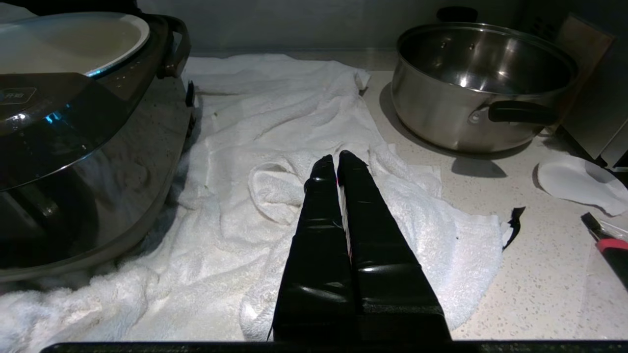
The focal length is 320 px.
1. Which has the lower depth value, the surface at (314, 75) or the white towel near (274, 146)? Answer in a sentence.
The nearer to the camera, of the surface at (314, 75) and the white towel near (274, 146), is the white towel near (274, 146).
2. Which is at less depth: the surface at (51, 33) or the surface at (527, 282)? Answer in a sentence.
Between the surface at (51, 33) and the surface at (527, 282), the one that comes first in depth is the surface at (527, 282).
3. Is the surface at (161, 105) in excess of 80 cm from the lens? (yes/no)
No
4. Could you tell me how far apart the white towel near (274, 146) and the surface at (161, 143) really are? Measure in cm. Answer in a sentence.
The estimated distance from the surface at (161, 143) to the white towel near (274, 146) is 16.6 cm.
